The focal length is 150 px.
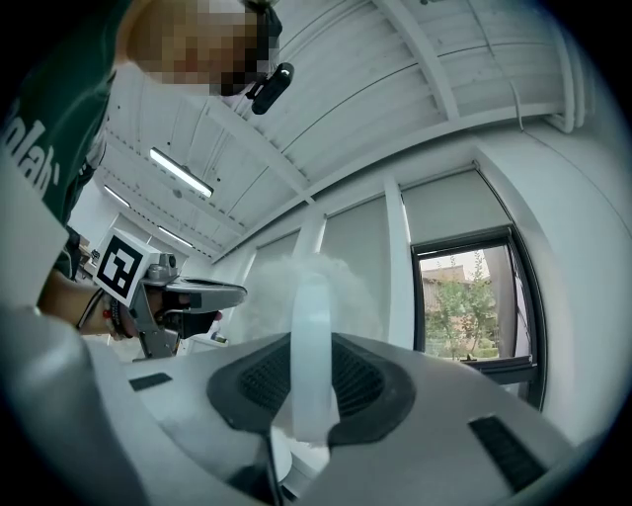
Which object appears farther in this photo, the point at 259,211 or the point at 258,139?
the point at 259,211

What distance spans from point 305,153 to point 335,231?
87.8 centimetres

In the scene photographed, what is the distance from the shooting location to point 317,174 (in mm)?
1568

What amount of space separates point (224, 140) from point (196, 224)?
225.0 centimetres

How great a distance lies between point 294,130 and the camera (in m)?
1.186

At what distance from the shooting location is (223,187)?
6.288 ft

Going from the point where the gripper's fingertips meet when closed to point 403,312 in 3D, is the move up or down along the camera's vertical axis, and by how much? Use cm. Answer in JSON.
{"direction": "down", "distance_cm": 22.7}

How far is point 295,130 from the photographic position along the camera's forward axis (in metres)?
1.184

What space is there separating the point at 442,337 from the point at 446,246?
53.8cm

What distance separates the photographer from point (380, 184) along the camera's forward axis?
119.3 cm

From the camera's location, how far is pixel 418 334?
2.285 ft

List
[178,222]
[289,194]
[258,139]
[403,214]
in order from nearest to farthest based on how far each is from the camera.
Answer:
[403,214], [258,139], [289,194], [178,222]

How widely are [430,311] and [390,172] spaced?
3.564 feet

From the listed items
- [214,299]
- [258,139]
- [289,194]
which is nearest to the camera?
[214,299]

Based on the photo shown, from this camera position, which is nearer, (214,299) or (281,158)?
(214,299)

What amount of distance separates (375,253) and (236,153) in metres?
1.872

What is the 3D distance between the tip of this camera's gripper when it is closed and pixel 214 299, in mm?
136

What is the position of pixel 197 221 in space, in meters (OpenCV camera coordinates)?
(-2.558, -0.690, 2.666)

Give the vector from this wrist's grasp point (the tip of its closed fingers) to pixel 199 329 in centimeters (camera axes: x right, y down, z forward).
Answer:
(-16.6, 5.9, 6.8)

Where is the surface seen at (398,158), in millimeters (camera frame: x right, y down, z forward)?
(716, -837, 1085)

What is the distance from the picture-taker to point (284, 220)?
203.3cm

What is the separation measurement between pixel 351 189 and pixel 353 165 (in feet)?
0.717

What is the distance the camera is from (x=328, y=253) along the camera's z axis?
134.7 centimetres

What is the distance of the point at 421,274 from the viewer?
833 mm

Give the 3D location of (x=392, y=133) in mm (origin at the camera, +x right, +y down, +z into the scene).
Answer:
(661, -1048, 1014)

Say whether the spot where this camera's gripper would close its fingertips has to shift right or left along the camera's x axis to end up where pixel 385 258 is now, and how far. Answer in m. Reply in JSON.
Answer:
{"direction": "right", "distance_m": 0.469}
